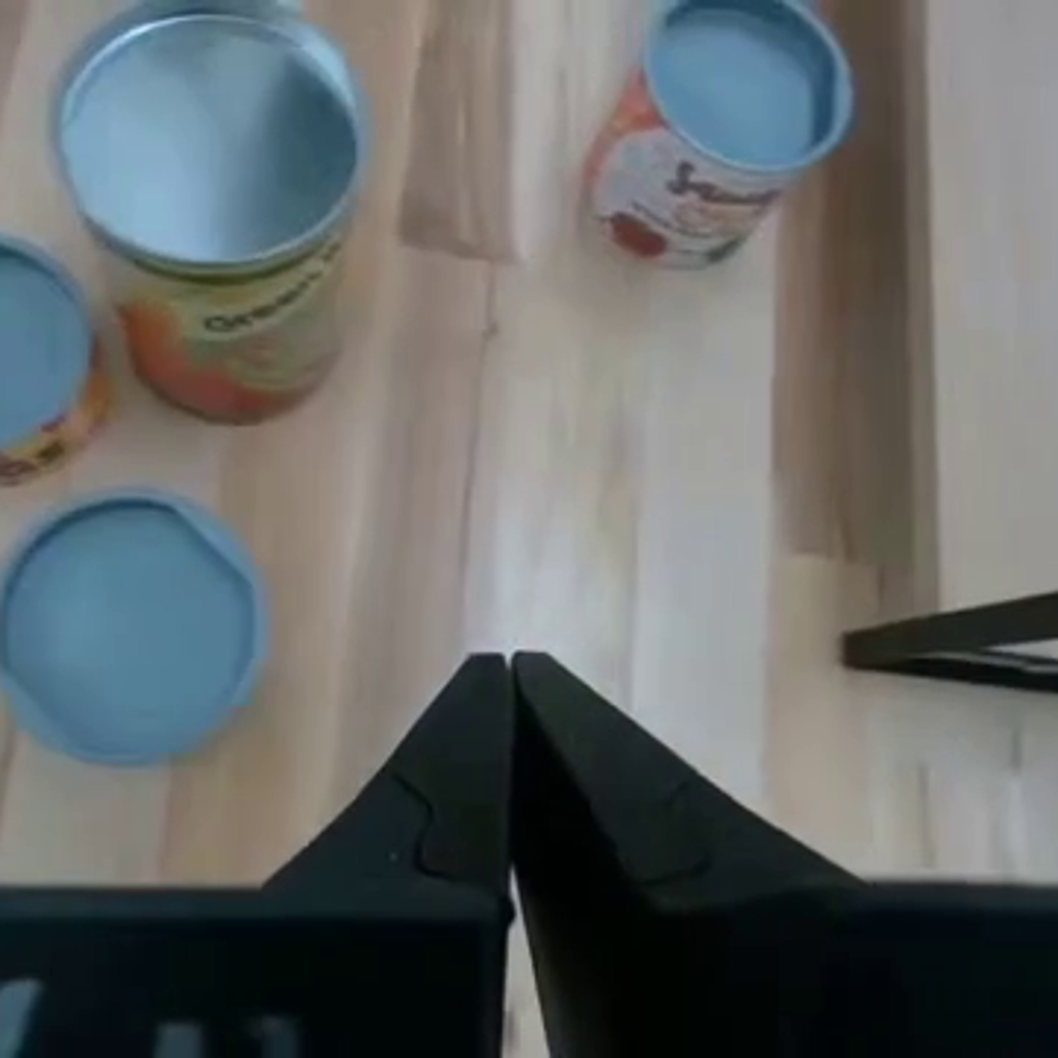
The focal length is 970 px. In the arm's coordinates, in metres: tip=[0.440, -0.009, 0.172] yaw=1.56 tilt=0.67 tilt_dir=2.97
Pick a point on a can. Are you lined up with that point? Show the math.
Can: pixel (210, 121)
Spot straight below the gripper: (373, 783)
Offset right in the image: about -0.047 m
Offset up in the image: about 0.134 m
Image right, in the arm's axes = (cos(yaw), sin(yaw)) = (cos(1.56), sin(1.56)) = (0.011, 1.000)
Image up, in the arm's axes = (-sin(yaw), cos(yaw)) = (-1.000, 0.011)
Move = offset right * image right + offset up * image up = -0.047 * (0.011, 1.000) + 0.134 * (-1.000, 0.011) = (-0.135, -0.046) m
New position = tip + move = (0.440, -0.009) + (-0.135, -0.046) = (0.305, -0.055) m
Length of the move = sqrt((-0.135)^2 + (-0.046)^2) = 0.143 m
Lined up (within 0.02 m)? 0.143 >= 0.02, so no
